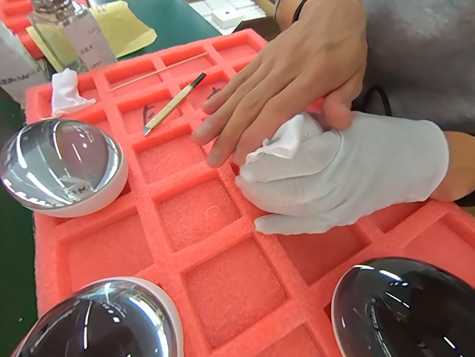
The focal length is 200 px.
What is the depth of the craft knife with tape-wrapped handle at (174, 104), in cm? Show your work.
Edges: (143, 133), (205, 73)
Actual size ≈ 10.3 cm
Size in the image = sqrt((205 - 143)^2 + (133 - 73)^2) = 86 px
Distance = focal length * actual size / size in the image = 200 * 10.3 / 86 = 24.0 cm
